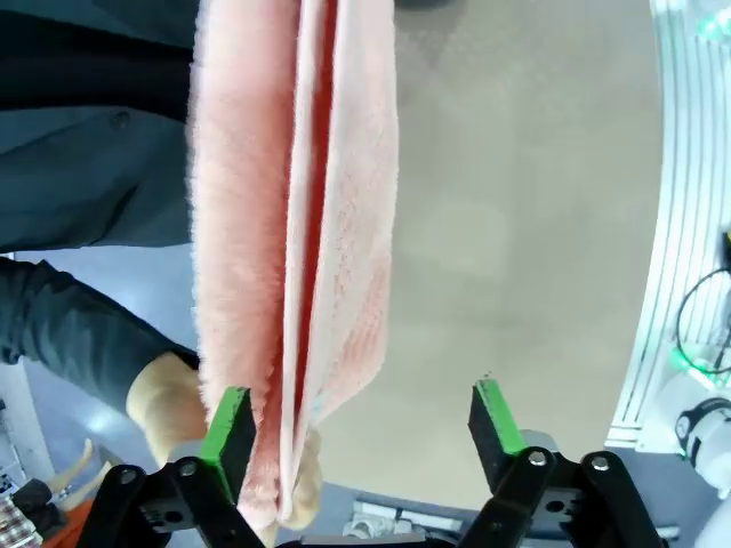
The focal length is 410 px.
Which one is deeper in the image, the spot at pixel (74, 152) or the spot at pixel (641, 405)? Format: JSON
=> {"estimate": "spot at pixel (641, 405)"}
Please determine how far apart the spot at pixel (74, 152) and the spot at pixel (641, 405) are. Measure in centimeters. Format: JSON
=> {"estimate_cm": 98.1}
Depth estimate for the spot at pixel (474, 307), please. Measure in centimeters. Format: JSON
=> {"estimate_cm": 57.1}
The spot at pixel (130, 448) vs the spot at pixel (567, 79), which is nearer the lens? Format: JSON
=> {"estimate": "spot at pixel (567, 79)"}
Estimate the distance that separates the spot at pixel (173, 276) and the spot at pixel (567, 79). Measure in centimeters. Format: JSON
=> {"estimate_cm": 176.2}
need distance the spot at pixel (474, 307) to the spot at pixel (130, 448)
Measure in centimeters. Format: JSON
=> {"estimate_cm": 240.6}
